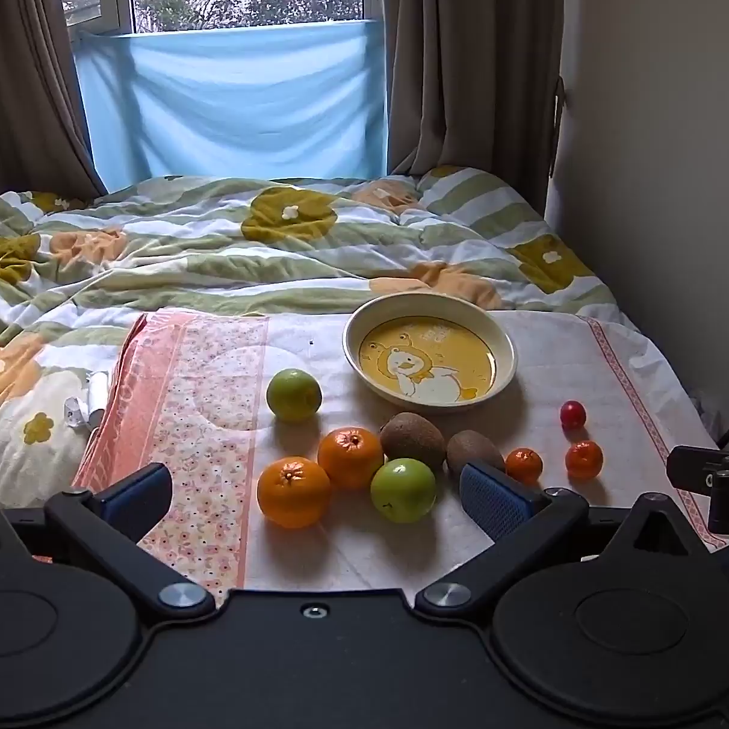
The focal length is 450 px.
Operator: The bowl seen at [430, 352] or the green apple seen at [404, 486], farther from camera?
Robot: the bowl
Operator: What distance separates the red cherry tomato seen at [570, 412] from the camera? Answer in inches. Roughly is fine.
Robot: Its depth is about 17 in.
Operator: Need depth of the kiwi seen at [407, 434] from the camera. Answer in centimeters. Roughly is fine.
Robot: Roughly 40 cm from the viewpoint.
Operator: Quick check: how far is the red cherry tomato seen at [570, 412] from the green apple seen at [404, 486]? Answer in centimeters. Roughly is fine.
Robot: ~22 cm
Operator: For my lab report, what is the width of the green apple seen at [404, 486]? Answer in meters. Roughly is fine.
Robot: Roughly 0.05 m.
